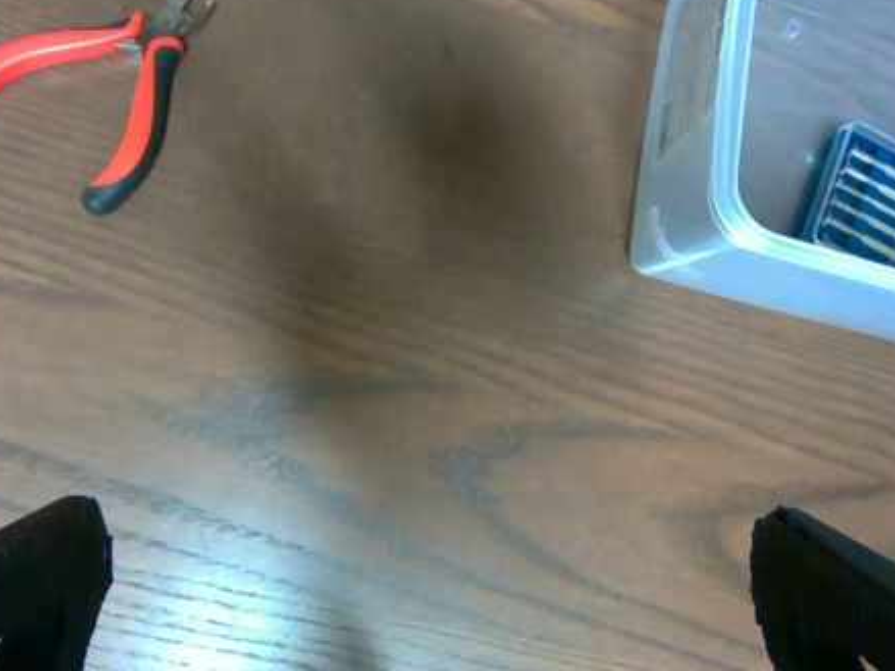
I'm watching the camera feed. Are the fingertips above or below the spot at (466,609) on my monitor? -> In the frame, the fingertips are above the spot at (466,609).
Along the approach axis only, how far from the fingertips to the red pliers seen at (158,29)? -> Looks like 24.1 cm.
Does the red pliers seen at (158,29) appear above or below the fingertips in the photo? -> In the photo, the red pliers seen at (158,29) is above the fingertips.
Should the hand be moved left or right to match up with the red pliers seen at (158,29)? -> Should be left.
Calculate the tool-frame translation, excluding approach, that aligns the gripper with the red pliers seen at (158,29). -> Move 12.0 cm to the left and 5.4 cm up.
